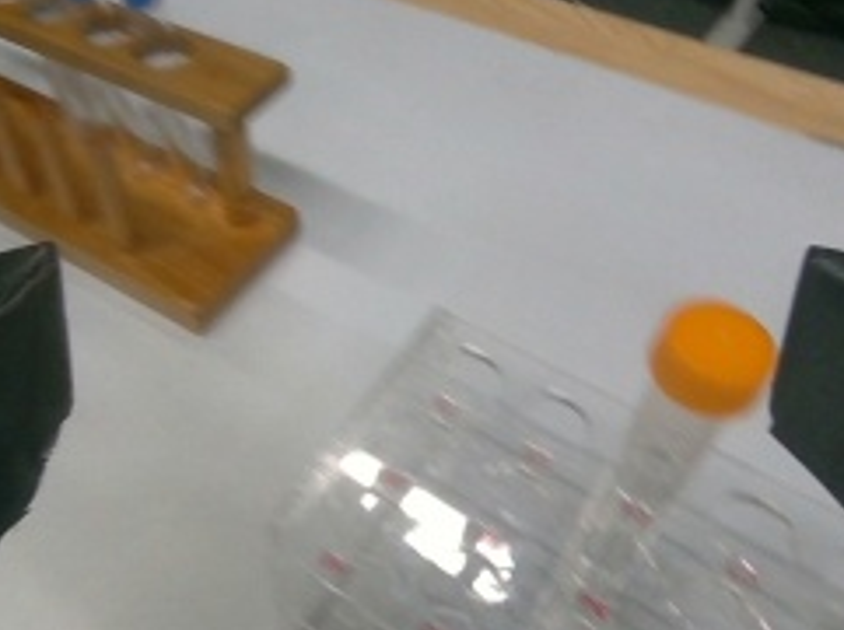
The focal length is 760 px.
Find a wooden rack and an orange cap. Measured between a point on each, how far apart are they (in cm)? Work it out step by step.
Wooden rack: at (155, 215), depth ≈ 32.0 cm
Orange cap: at (716, 348), depth ≈ 14.1 cm
Difference in the image plane ≈ 15.0 cm
Depth difference = 32.0 - 14.1 = 17.9 cm
Straight-line distance = √(difference in the image plane² + depth difference²) = √(15.0² + 17.9²) = 23.4 cm
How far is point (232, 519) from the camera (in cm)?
24.2
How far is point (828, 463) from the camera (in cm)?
8.0
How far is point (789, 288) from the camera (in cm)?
30.9
